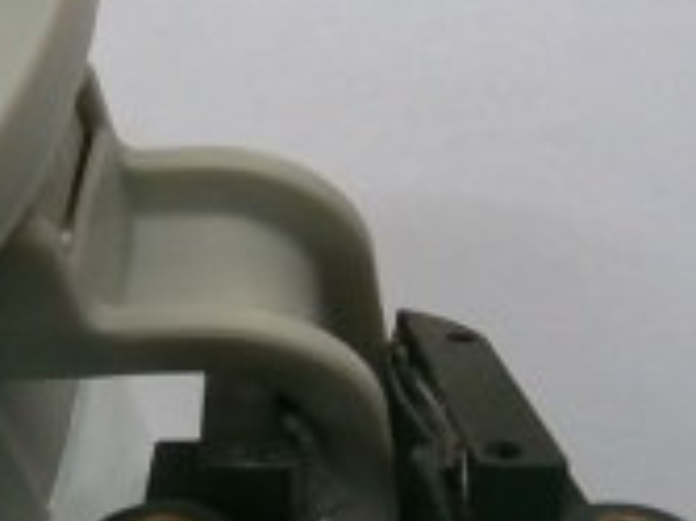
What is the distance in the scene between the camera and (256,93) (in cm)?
24.3

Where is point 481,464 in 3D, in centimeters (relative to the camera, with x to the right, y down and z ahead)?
(1.1, 1.7, 7.6)

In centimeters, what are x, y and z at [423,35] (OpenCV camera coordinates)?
(2.0, -6.1, 25.6)

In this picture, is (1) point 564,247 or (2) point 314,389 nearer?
(2) point 314,389

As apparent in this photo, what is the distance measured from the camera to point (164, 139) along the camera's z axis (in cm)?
23.1

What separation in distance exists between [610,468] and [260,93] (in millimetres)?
132

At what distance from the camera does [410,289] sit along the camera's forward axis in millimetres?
198

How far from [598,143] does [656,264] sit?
0.126 ft

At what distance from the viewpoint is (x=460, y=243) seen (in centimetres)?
20.6

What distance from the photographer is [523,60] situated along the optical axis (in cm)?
24.8

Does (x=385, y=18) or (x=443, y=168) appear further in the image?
(x=385, y=18)

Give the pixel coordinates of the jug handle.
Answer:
[256,264]

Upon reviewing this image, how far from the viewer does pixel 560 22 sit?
0.846 feet

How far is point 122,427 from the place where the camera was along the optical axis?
0.582 ft

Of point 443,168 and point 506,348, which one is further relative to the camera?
point 443,168

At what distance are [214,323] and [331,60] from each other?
0.590 ft

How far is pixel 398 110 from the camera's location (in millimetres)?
237

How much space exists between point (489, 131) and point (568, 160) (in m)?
0.02
